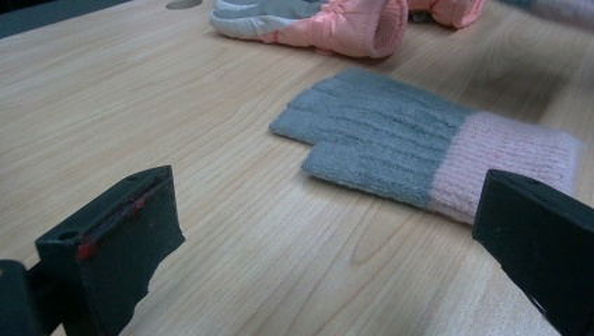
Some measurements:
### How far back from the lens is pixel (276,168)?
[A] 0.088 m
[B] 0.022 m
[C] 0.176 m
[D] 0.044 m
[C]

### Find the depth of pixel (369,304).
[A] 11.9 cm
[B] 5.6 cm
[A]

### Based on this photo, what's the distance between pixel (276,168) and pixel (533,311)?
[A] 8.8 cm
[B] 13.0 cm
[B]

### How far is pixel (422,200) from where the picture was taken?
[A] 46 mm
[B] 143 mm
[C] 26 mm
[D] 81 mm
[B]

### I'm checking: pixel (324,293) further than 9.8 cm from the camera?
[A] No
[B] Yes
[B]

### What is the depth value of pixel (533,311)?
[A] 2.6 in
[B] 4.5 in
[B]

